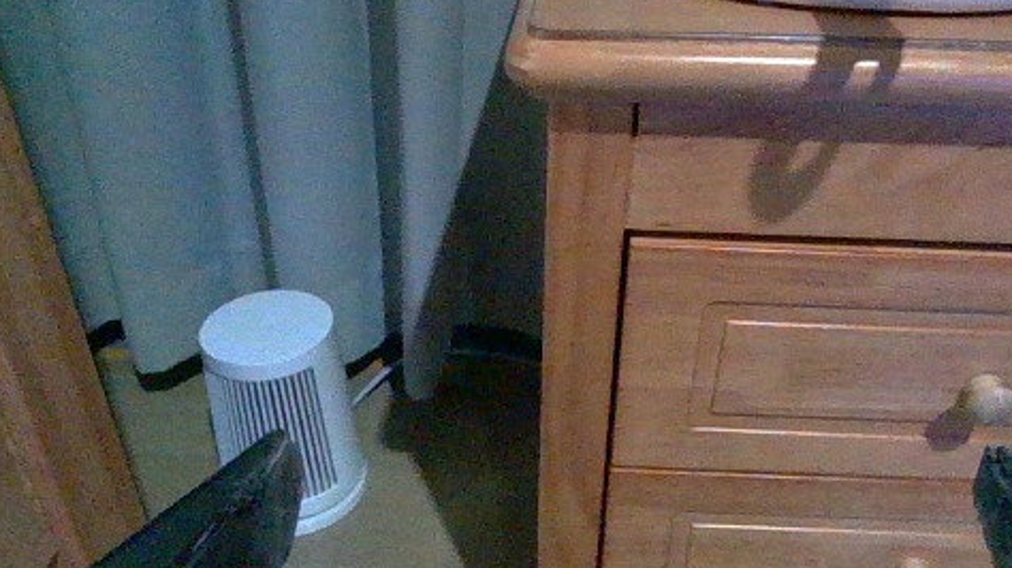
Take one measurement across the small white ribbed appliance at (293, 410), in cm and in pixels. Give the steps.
Real size ≈ 12.4 cm
Opposite edges: (212, 428), (351, 398)
Size in the image = √((351 − 212)² + (428 − 398)²) = 142 px
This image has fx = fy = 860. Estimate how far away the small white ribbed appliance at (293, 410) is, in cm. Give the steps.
Distance = focal length × real size ÷ size in the image = 860 × 12.4 ÷ 142 = 75.1 cm
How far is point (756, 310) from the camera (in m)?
0.418
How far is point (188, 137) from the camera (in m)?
0.811
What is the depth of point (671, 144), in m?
0.368
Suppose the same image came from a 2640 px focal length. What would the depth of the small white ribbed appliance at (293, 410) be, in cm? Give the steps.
Distance = focal length × real size ÷ size in the image = 2640 × 12.4 ÷ 142 = 230.5 cm
